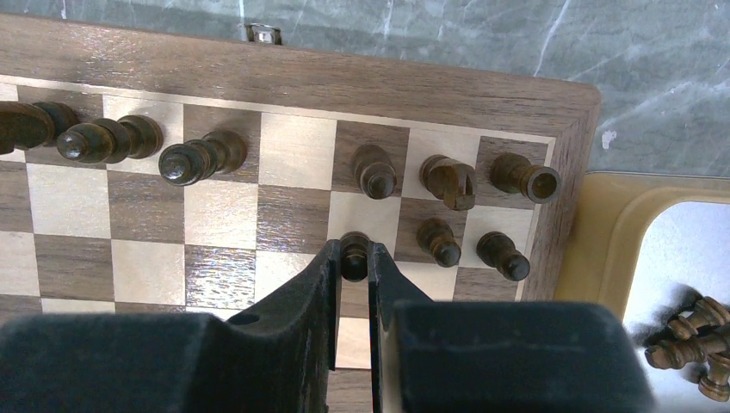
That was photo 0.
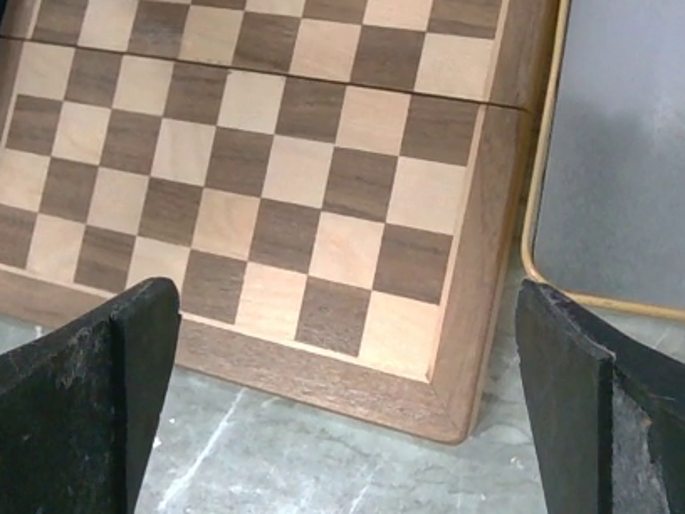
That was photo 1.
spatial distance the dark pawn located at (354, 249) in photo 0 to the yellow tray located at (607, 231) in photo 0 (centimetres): 10.7
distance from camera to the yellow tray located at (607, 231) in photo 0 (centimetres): 15.6
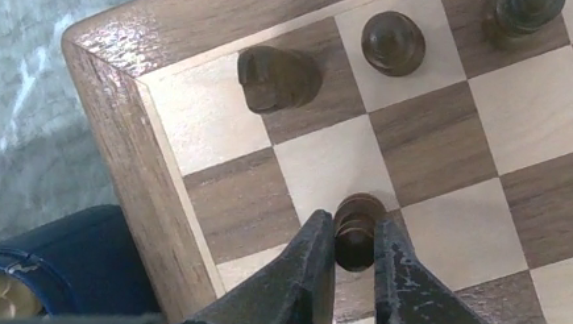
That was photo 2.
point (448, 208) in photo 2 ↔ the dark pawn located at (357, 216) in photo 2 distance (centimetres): 3.0
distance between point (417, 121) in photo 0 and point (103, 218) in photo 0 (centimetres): 13.8
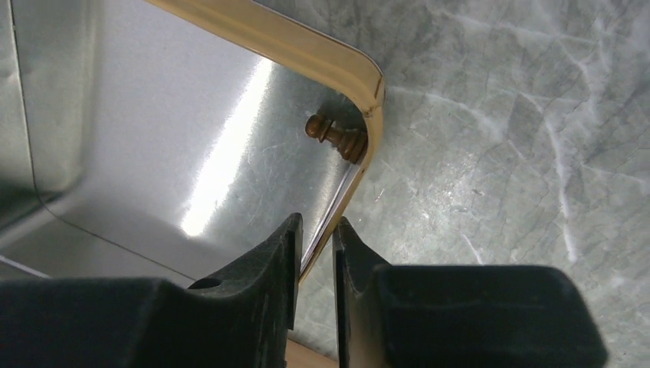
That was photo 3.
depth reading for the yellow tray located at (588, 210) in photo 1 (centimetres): 31.3
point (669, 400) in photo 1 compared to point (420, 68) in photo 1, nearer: point (669, 400) in photo 1
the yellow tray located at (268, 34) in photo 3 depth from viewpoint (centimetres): 9.5
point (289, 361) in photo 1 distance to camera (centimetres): 33.2
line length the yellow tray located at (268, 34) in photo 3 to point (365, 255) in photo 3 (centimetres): 6.9
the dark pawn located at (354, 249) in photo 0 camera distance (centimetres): 14.5
